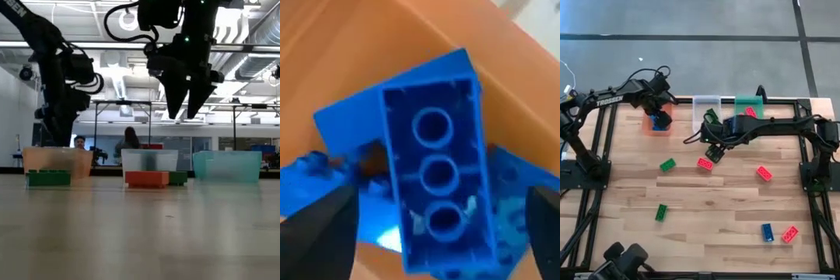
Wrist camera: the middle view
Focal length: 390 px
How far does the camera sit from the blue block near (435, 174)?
5.1 in
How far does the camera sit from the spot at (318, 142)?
7.2 in
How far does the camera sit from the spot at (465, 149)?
5.0 in
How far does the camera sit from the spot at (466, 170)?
5.1 in
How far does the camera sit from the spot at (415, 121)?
5.0 in
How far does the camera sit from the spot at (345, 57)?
7.0 in
